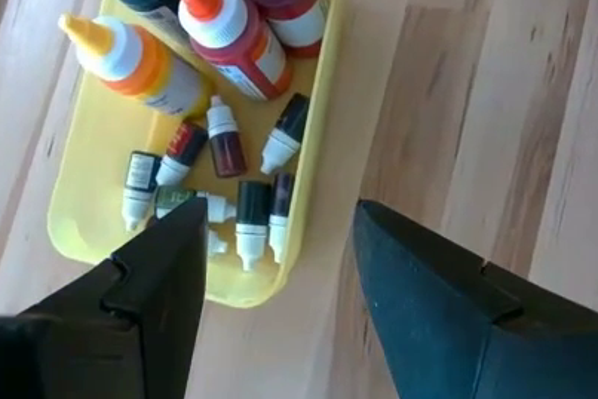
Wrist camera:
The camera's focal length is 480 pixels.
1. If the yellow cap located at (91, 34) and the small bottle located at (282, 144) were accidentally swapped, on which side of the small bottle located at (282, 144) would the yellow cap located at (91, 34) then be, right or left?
Right.
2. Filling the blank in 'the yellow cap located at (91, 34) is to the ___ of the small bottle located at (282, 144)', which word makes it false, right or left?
Right.
